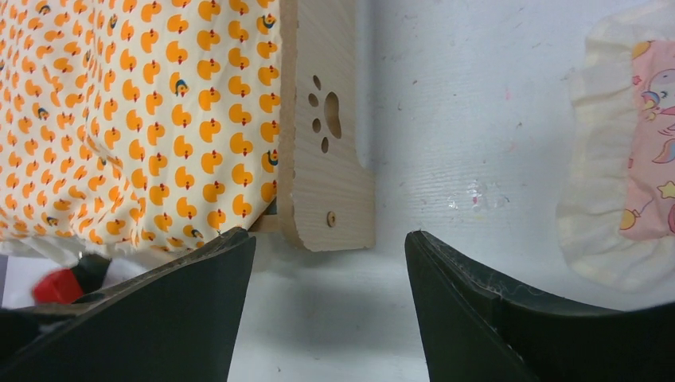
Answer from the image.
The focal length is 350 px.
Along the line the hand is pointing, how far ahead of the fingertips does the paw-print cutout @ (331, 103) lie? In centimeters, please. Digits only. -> 14.5
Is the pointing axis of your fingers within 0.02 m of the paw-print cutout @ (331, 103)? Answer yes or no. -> no
